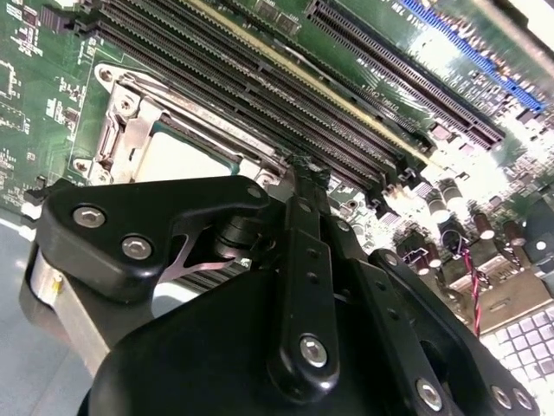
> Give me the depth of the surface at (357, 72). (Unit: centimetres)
13.2
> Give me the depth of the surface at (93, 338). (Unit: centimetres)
6.4
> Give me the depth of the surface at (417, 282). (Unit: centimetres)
10.9
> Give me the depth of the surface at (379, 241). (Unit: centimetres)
19.1
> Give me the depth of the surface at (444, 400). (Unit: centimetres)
6.4
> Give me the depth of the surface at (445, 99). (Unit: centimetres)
12.4
